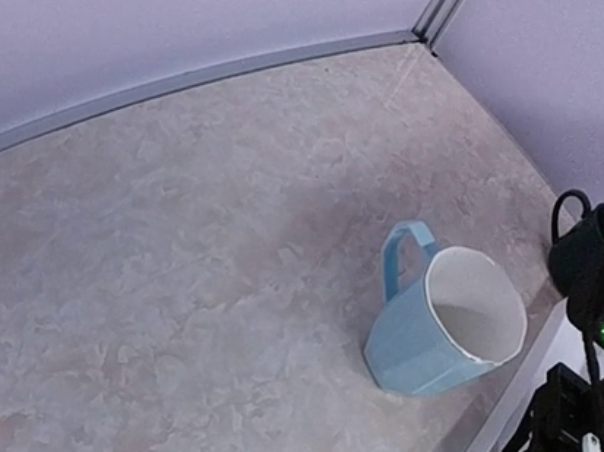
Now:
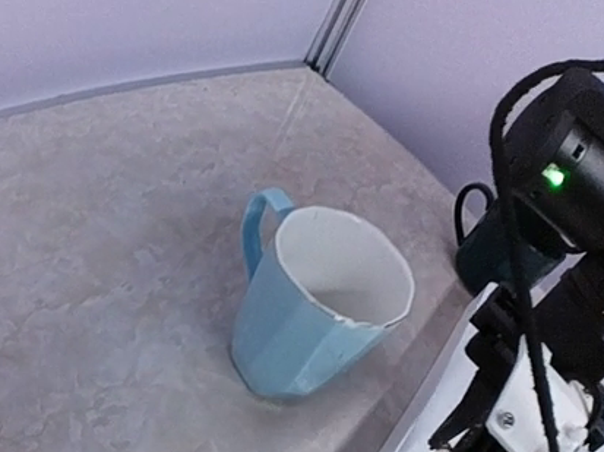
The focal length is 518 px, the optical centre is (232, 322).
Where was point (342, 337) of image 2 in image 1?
[470, 367]
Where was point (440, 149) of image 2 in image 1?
[540, 136]
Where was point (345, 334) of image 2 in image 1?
[472, 366]
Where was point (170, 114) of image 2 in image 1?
[297, 100]
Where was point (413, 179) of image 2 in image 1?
[515, 170]
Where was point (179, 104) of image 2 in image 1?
[304, 88]
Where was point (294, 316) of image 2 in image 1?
[434, 348]
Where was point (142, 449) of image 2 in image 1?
[291, 437]
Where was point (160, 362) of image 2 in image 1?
[305, 358]
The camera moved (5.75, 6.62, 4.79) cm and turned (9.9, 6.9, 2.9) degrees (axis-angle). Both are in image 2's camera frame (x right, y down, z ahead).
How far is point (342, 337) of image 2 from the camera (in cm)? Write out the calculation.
Match in image 1: (470, 367)
Lens distortion: too large to triangulate
Estimated depth ≈ 25.7 cm
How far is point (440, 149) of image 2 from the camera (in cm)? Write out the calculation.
Match in image 1: (540, 136)
Lens distortion: too large to triangulate
Estimated depth ≈ 63.7 cm
